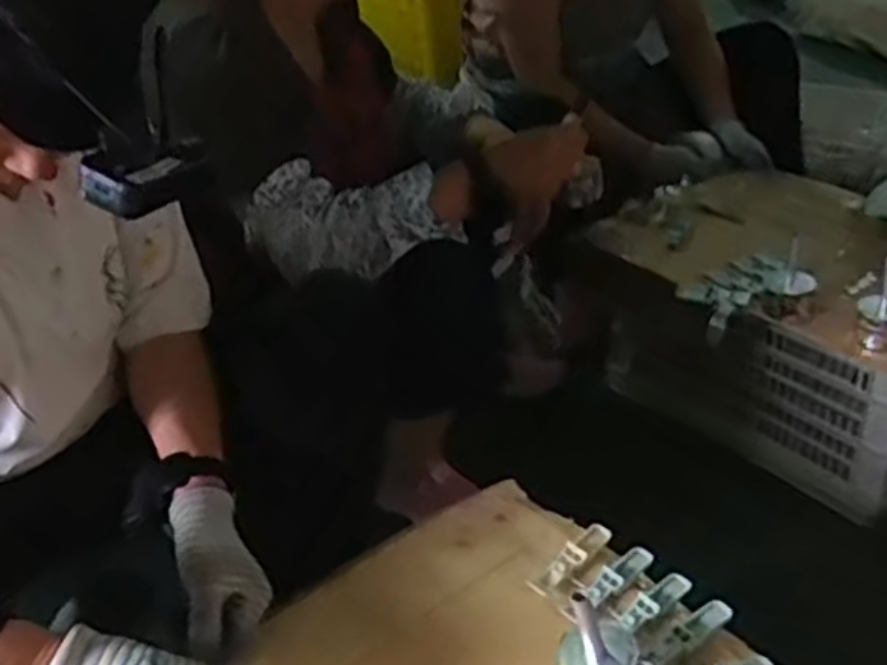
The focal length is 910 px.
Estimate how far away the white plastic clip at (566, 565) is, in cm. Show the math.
Opposite edges: (603, 526), (543, 596)
Real size ≈ 8.6 cm
Apparent size = √((603 − 543)² + (596 − 526)²) = 92 px
Depth = focal length × real size / apparent size = 910 × 8.6 / 92 = 85.1 cm
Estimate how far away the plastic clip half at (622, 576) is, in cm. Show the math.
Opposite edges: (590, 602), (646, 549)
Real size ≈ 6.9 cm
Apparent size = √((646 − 590)² + (602 − 549)²) = 77 px
Depth = focal length × real size / apparent size = 910 × 6.9 / 77 = 81.5 cm
